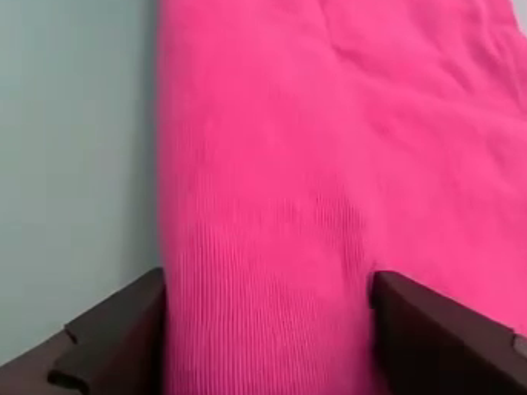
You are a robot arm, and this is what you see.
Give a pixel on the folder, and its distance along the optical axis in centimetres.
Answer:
No folder visible.
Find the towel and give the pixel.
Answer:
column 343, row 191
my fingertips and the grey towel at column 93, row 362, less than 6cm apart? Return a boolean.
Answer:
No grey towel in this image.
